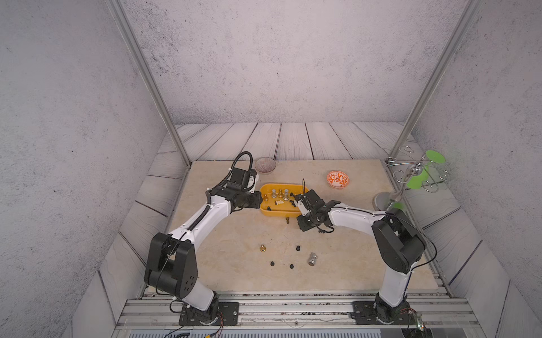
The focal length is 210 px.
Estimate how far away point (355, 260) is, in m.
0.873
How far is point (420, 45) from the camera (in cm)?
81.5
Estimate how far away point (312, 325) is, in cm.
73.0
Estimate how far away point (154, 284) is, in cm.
45.3
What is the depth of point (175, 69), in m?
0.883
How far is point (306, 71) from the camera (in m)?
0.893
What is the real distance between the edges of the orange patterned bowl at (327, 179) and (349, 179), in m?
0.113
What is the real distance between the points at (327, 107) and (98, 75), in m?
0.864
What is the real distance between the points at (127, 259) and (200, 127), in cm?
66.3
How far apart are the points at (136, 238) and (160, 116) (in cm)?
55.2
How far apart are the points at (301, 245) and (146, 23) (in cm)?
102.6
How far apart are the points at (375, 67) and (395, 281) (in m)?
0.802
